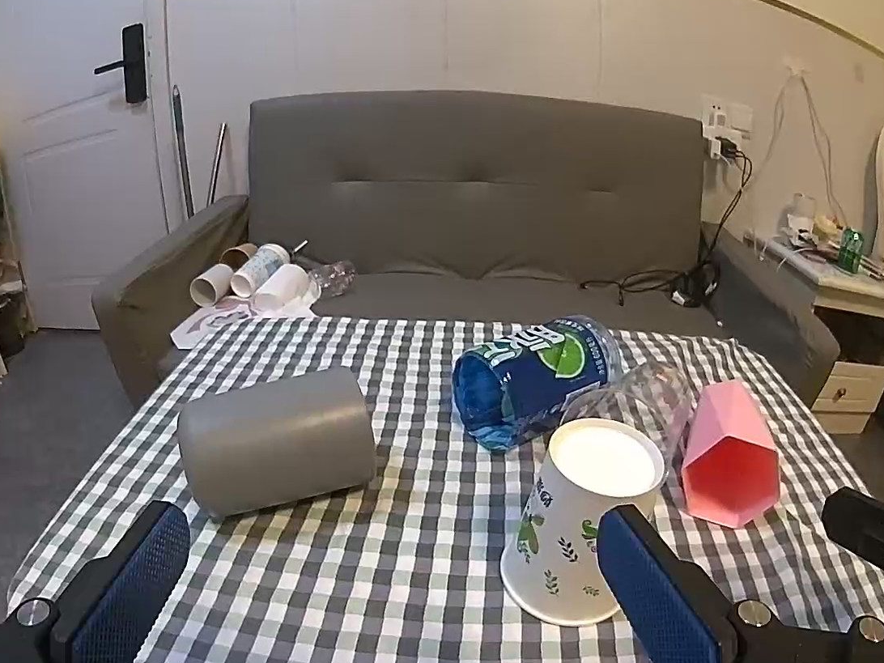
Query: Looking at this photo, what's the depth of the grey sofa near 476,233?
Result: 114.8 cm
Query: How far is the grey cup near 278,439 from me, looking through this camera?
Result: 25.1 cm
Query: Which object, the table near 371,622 or the blue plastic bottle, has more distance to the camera?
Result: the blue plastic bottle
Query: What's the actual width across the grey cup near 278,439?
Result: 7.0 cm
Query: How long is the grey cup near 278,439 from one end to the other?
Result: 10.3 cm
Query: Estimate, in the real 3D scene, the distance from the blue plastic bottle near 533,379 to the grey sofa.
Result: 91.4 cm
Query: distance from camera to the pink faceted cup near 731,460?
Result: 23.3 cm
Query: How far apart are the grey cup near 278,439 and the pink faceted cup near 731,460 in real space, point to point?
Result: 25.4 cm
